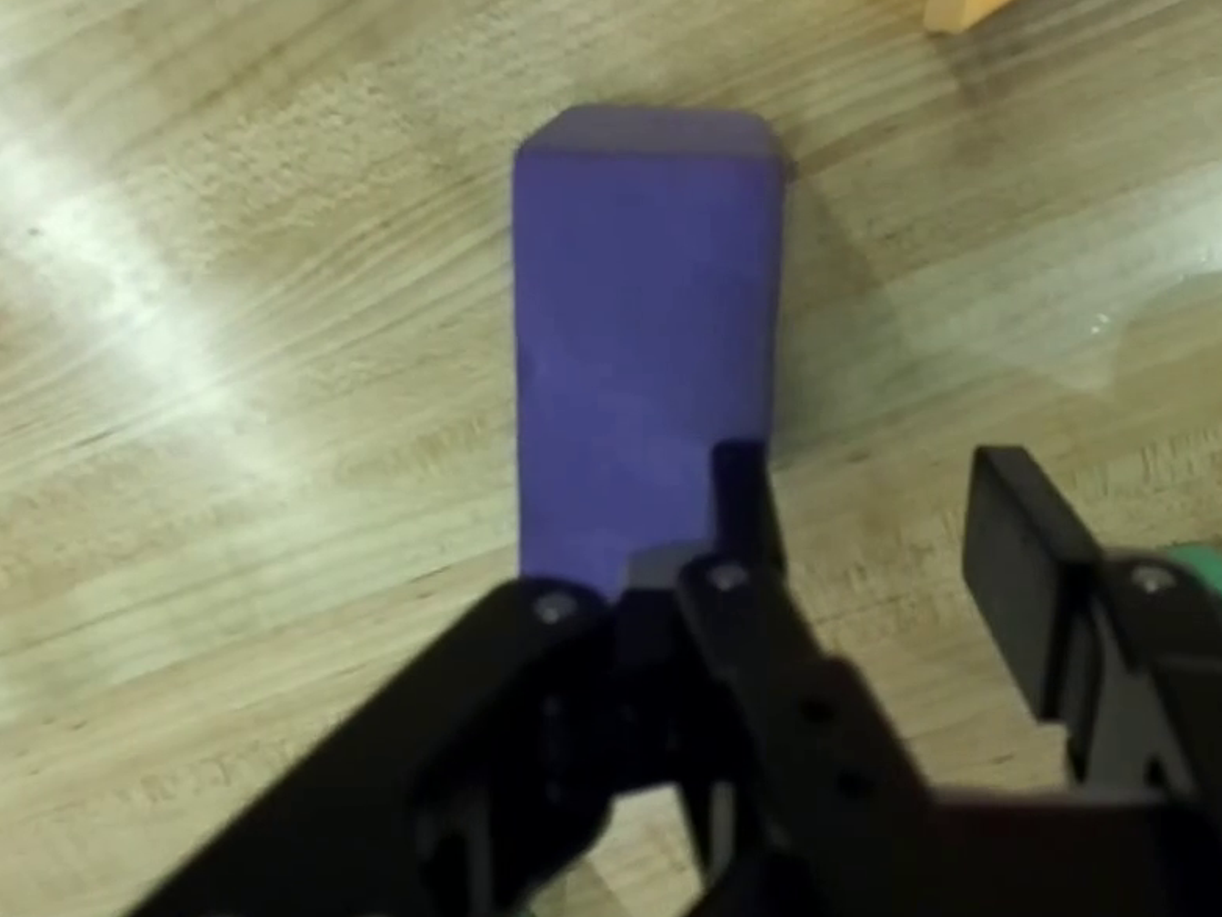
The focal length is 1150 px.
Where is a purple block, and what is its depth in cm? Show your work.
Position in the image: (648, 185)
Endpoints: (517, 349), (773, 349)
Apparent size = 773 − 517 = 256 px
Real size ≈ 3.8 cm
Distance from the camera = focal length × real size / apparent size = 1150 × 3.8 / 256 = 17.1 cm
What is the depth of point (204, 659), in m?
0.28
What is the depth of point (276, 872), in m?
0.08
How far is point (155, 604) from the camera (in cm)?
27.6
